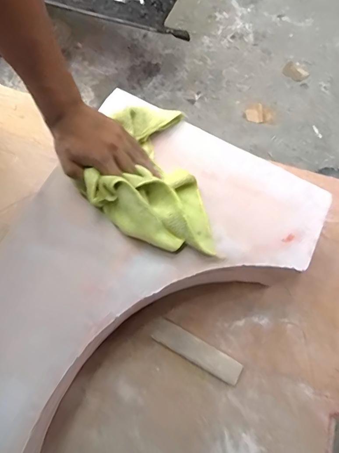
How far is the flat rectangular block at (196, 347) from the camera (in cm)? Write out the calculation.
Edge pixels: (154, 325), (239, 376)
Physical size ~ 16.4 cm
Size in pixels = sqrt((239 - 154)**2 + (376 - 325)**2) = 99 px
Focal length ~ 350 px
Depth = focal length * physical size / size in pixels = 350 * 16.4 / 99 = 58.0 cm
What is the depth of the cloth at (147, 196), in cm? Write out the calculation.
Edge pixels: (157, 107), (157, 247)
Physical size ~ 19.5 cm
Size in pixels = 247 - 107 = 140 px
Depth = focal length * physical size / size in pixels = 350 * 19.5 / 140 = 48.8 cm
